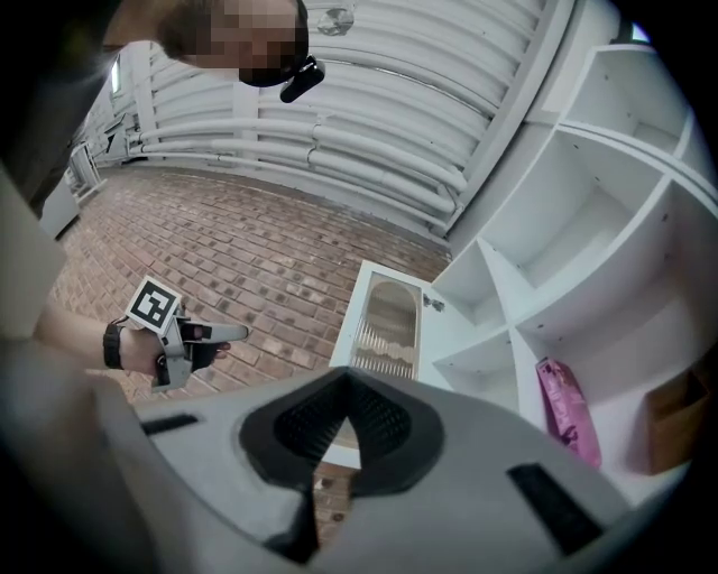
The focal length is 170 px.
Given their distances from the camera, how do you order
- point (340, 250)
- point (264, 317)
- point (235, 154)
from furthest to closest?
point (235, 154) > point (340, 250) > point (264, 317)

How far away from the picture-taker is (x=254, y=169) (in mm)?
1085

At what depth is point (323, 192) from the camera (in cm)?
113.4

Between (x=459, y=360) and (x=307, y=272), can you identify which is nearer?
(x=459, y=360)

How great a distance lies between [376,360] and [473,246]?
47.4 cm

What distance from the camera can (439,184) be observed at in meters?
1.132

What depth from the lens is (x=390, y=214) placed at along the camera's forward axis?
47.34 inches

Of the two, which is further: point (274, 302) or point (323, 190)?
point (323, 190)

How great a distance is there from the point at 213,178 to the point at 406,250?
159.8 centimetres

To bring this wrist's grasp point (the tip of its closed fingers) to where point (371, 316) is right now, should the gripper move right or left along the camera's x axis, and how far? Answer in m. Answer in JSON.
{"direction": "right", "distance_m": 0.066}

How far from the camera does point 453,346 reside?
1.737ft

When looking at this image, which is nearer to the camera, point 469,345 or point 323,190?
point 469,345

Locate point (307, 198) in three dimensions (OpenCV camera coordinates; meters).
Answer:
(-0.314, -0.598, 1.074)

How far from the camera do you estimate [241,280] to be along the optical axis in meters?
0.614

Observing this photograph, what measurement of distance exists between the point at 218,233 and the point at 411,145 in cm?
140.6

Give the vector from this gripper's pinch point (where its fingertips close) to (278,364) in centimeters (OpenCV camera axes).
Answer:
(-23.2, 20.1, 38.2)

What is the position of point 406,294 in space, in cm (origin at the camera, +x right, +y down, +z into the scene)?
(20.0, 3.3, 62.2)

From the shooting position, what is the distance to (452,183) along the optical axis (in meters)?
0.814

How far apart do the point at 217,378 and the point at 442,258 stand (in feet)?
4.357

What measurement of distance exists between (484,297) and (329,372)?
763mm

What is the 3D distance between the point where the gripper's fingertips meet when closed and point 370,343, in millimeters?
398

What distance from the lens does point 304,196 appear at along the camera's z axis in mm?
1080

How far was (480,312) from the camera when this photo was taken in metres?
0.605

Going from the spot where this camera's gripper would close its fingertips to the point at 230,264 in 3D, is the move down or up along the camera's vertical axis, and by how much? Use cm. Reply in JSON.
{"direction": "up", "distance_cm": 14.7}

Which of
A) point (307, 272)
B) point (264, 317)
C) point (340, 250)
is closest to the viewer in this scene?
point (264, 317)

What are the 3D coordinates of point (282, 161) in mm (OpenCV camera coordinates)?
(-504, -875, 991)

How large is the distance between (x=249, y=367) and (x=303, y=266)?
1.495 ft
